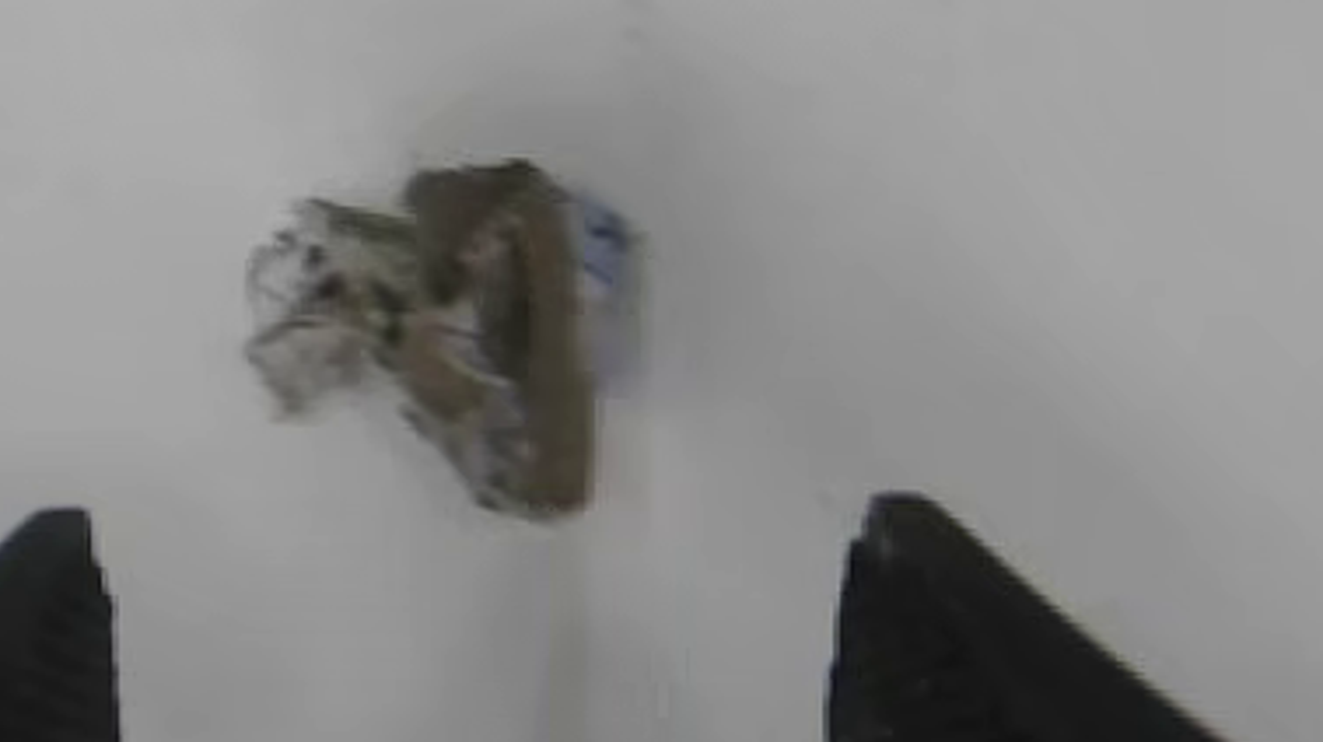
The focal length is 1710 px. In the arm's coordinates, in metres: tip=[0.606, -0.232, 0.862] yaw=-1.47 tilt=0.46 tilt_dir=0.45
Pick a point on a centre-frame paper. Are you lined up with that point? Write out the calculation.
Centre-frame paper: pixel (467, 323)
Where the gripper would land: (537, 446)
Error right in the picture: about -0.007 m
Error up in the picture: about 0.013 m
Picture right, in the arm's axes = (cos(yaw), sin(yaw)) = (cos(-1.47), sin(-1.47)) = (0.101, -0.995)
Picture up, in the arm's axes = (-sin(yaw), cos(yaw)) = (0.995, 0.101)
Move = error right * picture right + error up * picture up = -0.007 * (0.101, -0.995) + 0.013 * (0.995, 0.101) = (0.012, 0.008) m
Target = tip + move = (0.606, -0.232) + (0.012, 0.008) = (0.618, -0.224) m
Distance to move = sqrt(0.012^2 + 0.008^2) = 0.014 m
Lined up (within 0.02 m)? 0.014 < 0.02, so yes
